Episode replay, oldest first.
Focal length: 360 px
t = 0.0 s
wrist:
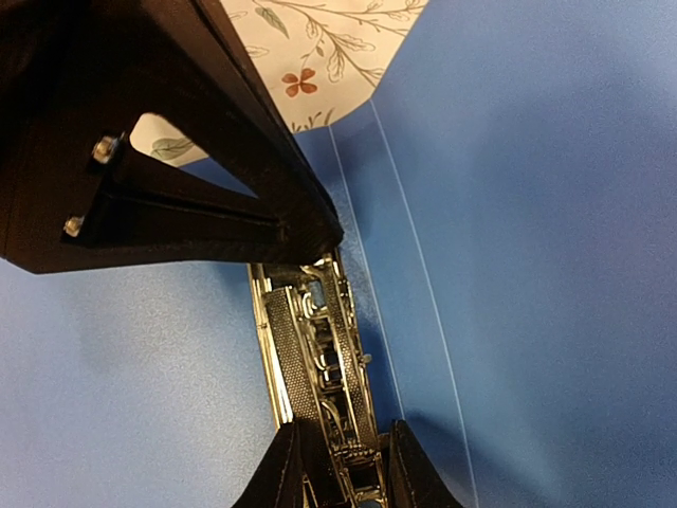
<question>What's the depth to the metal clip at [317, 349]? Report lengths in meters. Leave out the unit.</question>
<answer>0.097</answer>
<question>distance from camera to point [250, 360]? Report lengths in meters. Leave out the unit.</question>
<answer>0.105</answer>
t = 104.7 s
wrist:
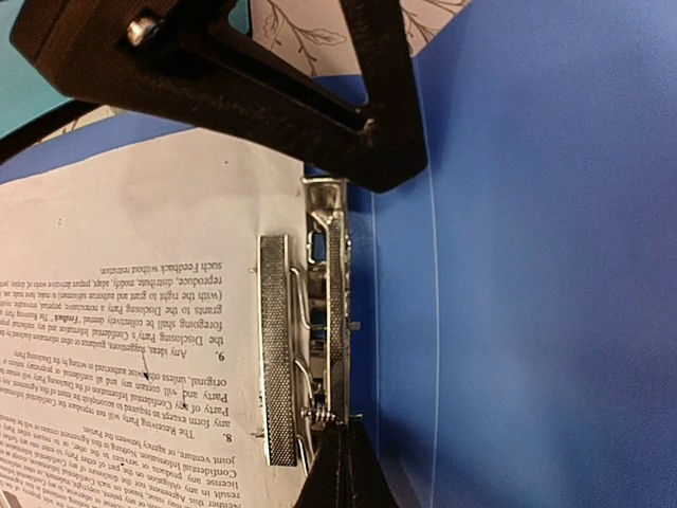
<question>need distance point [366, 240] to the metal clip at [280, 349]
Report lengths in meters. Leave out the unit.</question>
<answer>0.036</answer>
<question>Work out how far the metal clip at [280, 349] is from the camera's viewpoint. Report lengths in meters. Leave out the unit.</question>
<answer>0.088</answer>
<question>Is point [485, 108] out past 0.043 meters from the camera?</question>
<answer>Yes</answer>
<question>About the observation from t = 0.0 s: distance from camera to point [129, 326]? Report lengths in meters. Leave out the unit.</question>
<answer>0.111</answer>
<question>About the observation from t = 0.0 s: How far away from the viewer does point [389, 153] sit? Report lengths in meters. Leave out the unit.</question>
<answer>0.113</answer>
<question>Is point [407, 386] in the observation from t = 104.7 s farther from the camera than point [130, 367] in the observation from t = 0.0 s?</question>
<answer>No</answer>
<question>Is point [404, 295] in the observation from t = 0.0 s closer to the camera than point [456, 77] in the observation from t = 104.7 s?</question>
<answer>No</answer>
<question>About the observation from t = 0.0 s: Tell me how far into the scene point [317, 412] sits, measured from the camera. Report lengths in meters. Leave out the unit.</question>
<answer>0.093</answer>
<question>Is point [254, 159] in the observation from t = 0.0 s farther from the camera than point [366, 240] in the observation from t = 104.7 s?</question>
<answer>No</answer>
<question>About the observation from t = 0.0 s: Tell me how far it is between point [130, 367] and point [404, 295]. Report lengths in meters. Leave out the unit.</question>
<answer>0.096</answer>
